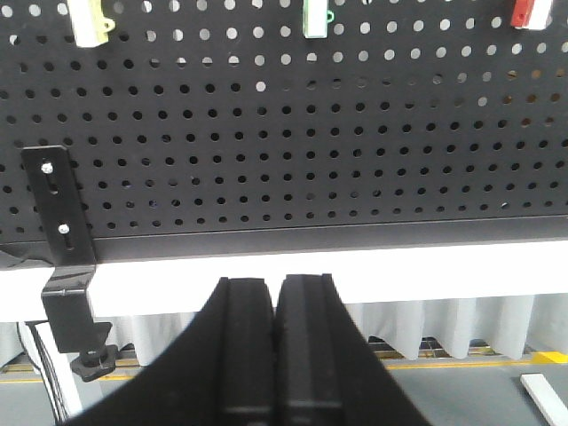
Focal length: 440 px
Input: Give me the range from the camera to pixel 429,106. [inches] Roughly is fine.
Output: 12
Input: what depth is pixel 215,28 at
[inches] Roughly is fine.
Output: 11
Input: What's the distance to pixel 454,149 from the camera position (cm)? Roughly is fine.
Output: 31
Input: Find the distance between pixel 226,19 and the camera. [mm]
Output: 267
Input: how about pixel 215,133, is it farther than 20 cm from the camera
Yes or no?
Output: yes
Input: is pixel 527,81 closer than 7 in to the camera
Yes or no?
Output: no
